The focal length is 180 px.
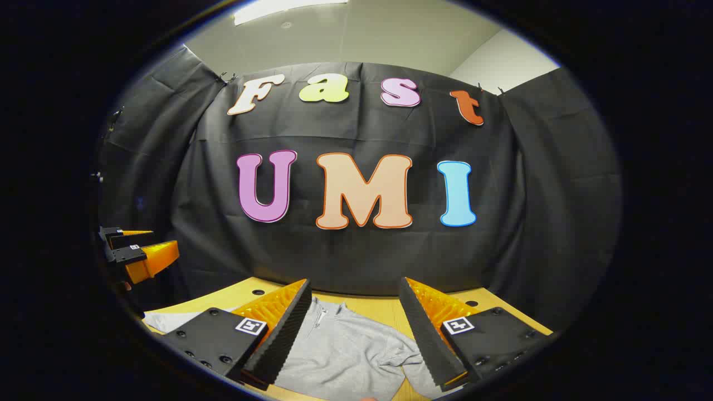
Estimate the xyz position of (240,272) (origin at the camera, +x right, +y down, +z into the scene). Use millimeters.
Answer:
(-586, 386, 705)

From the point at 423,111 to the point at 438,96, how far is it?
21.1 cm

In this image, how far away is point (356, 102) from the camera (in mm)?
734

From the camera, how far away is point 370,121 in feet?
2.41

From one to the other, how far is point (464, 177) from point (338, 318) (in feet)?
2.68

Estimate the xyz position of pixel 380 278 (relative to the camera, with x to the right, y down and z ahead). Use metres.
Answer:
(0.096, 0.336, 0.670)

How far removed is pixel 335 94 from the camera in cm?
73.8

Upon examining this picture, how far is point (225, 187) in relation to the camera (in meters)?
0.66

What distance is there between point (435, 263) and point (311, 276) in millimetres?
527

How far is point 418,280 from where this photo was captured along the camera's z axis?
65.3 cm

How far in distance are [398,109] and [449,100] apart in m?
0.37

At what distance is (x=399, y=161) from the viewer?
0.70 metres

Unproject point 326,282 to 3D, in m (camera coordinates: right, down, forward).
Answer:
(-0.132, 0.374, 0.691)

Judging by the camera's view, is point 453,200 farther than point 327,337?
Yes

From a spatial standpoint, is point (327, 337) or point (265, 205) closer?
point (327, 337)

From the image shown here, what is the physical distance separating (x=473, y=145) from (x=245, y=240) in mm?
1231

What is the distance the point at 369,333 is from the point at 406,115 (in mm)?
1002

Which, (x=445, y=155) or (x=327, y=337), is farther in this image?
(x=445, y=155)

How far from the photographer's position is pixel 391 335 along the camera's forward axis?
36.1cm

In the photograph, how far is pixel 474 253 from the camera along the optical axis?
0.65 metres

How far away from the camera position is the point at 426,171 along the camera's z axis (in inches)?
28.00
